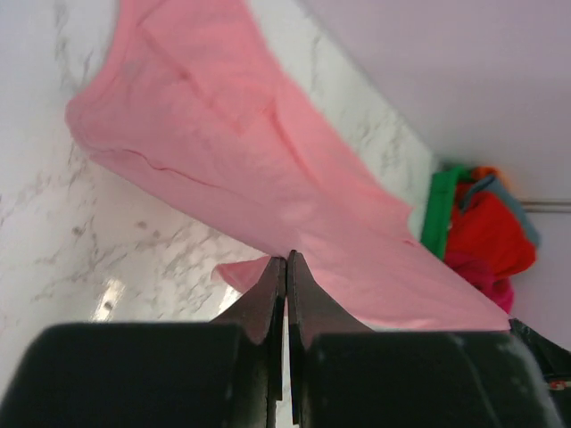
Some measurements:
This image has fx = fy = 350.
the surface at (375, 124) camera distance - 0.664 m
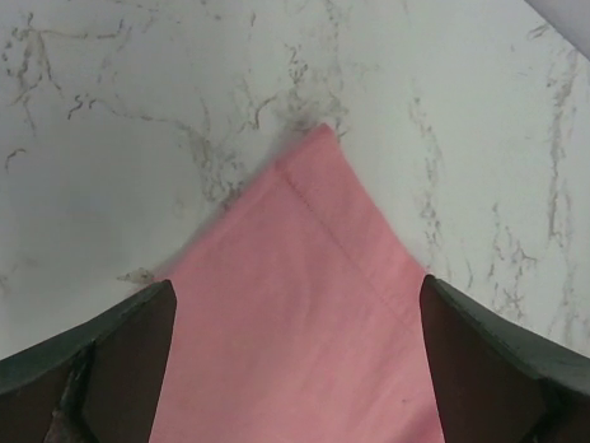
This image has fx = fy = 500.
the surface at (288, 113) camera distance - 0.183 m
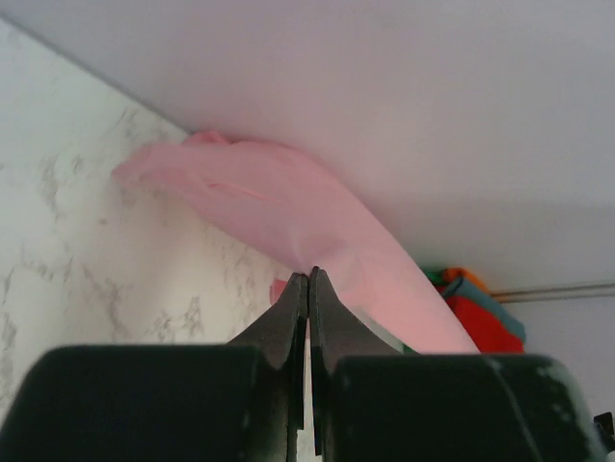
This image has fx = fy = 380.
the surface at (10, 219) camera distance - 0.384 m
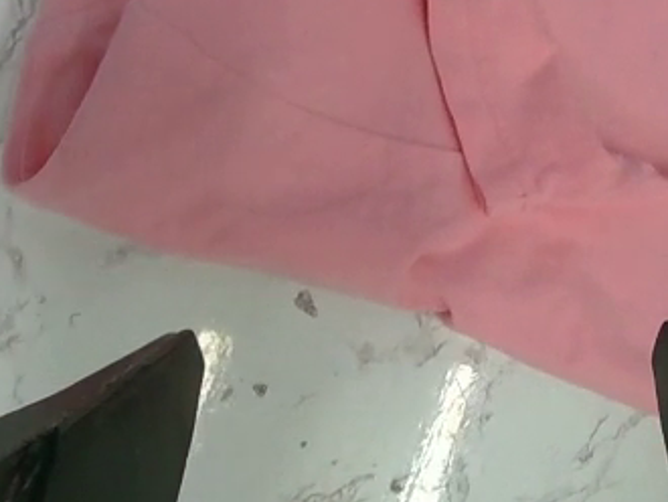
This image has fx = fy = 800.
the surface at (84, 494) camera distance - 0.104 m
